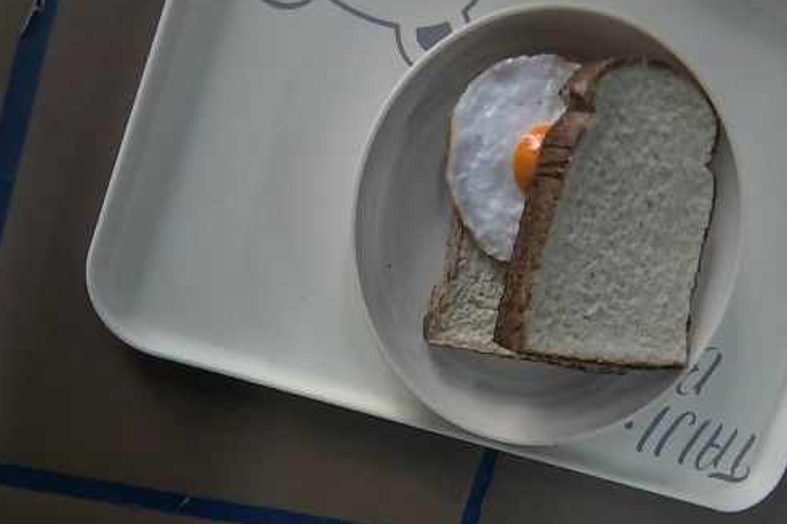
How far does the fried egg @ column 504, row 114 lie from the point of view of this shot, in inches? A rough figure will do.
About 13 in.

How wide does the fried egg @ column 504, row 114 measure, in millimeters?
I'd estimate 40 mm.

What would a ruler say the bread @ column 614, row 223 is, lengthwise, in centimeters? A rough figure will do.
Roughly 12 cm at its longest.

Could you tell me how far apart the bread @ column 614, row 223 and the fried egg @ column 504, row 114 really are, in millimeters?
Estimated: 67 mm.

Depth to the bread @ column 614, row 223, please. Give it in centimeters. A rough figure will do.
Around 31 cm.

